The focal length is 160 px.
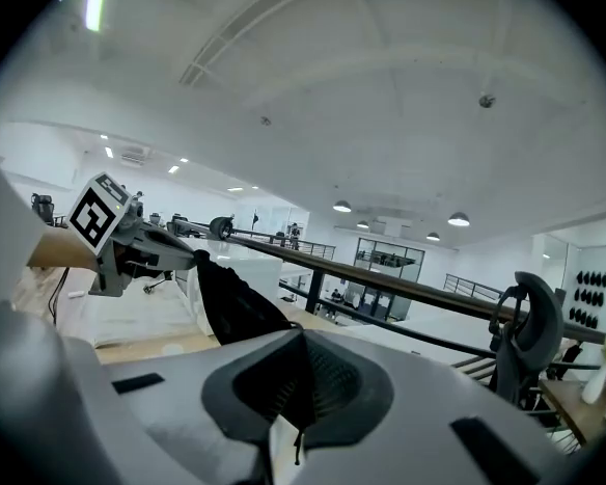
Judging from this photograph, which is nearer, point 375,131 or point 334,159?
point 375,131

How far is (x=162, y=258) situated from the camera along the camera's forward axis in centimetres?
16.8

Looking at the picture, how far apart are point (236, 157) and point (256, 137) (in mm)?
584

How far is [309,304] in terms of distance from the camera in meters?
0.85

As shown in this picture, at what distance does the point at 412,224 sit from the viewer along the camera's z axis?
17.654 ft

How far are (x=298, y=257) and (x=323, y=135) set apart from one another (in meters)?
3.17

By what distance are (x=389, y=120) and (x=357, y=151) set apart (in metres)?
1.04

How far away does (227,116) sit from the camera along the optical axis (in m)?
2.28

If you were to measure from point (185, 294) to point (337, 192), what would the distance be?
540.4 cm

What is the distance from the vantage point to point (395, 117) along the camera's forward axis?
2082 millimetres

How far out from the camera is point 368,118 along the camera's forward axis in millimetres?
2297

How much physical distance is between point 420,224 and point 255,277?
6679 millimetres

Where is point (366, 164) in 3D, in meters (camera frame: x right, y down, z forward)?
(1.565, -1.944, 3.533)

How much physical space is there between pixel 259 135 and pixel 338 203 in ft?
8.24

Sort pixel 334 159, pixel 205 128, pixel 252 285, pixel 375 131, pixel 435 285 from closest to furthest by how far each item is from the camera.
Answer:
pixel 252 285, pixel 205 128, pixel 375 131, pixel 334 159, pixel 435 285

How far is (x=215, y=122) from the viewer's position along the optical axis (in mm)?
2238

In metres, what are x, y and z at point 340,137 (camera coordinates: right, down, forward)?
(0.779, -2.205, 2.929)

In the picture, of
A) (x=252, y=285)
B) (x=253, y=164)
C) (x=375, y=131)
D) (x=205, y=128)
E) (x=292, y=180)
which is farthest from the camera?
(x=292, y=180)

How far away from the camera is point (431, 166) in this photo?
107.31 inches

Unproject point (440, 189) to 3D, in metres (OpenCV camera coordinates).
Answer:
(3.566, -1.436, 3.224)

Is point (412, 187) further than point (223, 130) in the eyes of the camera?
Yes

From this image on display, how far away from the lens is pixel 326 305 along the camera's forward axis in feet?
2.68
